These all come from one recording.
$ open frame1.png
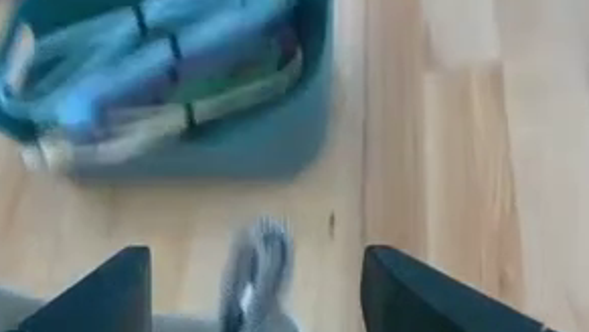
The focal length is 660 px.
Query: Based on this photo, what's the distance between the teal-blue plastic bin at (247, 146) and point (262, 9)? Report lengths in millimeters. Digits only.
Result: 111
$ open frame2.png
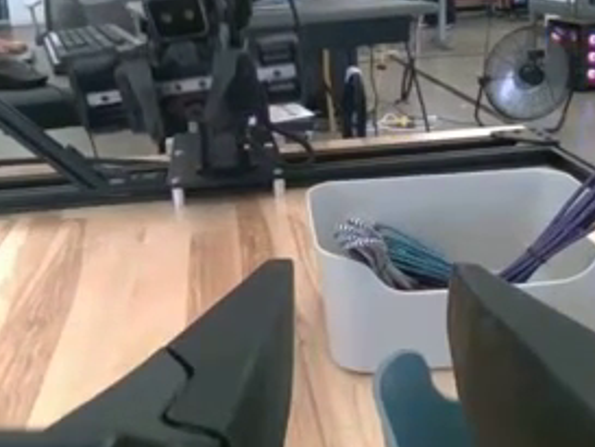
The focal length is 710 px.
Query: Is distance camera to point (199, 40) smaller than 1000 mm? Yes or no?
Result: Yes.
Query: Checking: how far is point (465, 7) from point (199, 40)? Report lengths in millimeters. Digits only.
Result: 4709
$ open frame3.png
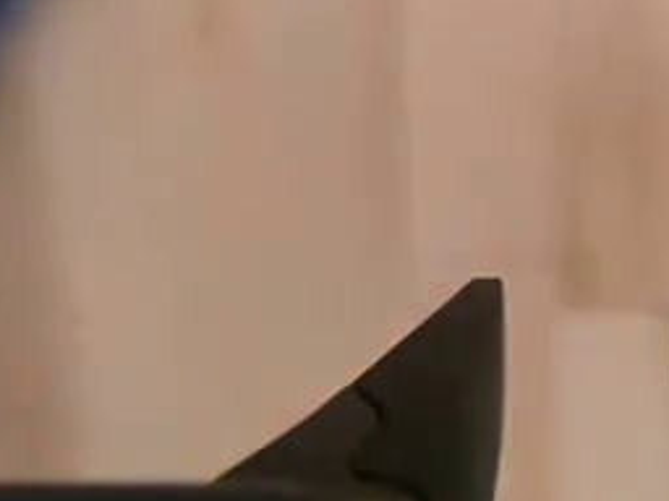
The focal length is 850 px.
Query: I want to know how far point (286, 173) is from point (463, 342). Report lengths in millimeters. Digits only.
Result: 153
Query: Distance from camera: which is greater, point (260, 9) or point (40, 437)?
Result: point (40, 437)
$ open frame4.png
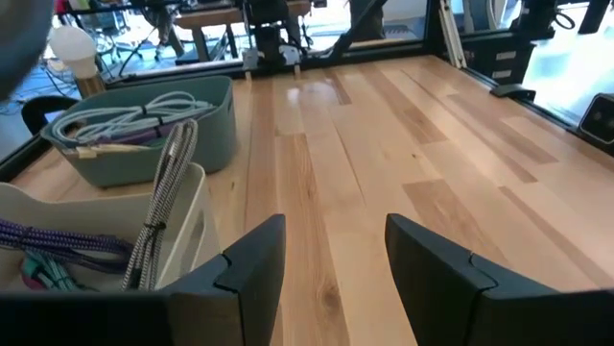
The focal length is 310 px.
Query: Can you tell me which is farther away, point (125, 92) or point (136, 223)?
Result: point (125, 92)
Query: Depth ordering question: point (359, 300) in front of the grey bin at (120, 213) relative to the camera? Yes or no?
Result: Yes.
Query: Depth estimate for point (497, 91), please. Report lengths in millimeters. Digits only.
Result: 490
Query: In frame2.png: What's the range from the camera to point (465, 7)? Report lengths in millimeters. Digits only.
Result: 4883
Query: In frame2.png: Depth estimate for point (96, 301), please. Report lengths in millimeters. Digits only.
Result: 544
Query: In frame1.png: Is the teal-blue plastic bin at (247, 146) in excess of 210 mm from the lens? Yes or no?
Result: Yes.
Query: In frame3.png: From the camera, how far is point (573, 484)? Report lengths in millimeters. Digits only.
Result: 246
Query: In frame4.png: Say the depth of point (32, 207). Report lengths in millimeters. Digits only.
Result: 263
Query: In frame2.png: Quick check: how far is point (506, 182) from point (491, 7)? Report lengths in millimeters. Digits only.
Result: 4771
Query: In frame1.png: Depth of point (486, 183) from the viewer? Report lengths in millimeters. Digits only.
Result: 368
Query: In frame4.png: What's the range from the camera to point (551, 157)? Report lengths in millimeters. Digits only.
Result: 345
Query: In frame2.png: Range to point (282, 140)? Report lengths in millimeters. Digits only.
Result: 849
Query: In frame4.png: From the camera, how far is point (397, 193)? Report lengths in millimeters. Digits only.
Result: 320
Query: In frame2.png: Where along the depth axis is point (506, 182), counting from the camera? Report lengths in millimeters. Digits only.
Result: 525
